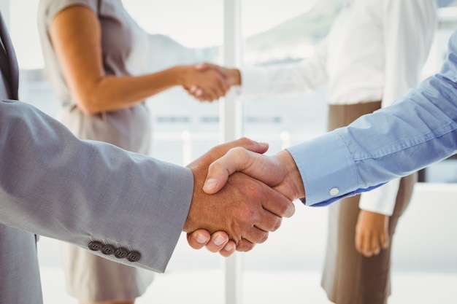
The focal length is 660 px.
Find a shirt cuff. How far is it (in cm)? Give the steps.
Position in the image: (325, 169)
Endpoints: (314, 139), (336, 200)
Span in pixels = sqrt((336 - 314)^2 + (200 - 139)^2) = 65 px
True span: about 8.0 cm
Depth = focal length * true span / span in pixels = 660 * 8.0 / 65 = 81.2 cm
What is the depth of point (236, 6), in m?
1.113
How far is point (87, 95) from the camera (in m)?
0.979
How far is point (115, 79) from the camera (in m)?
1.000
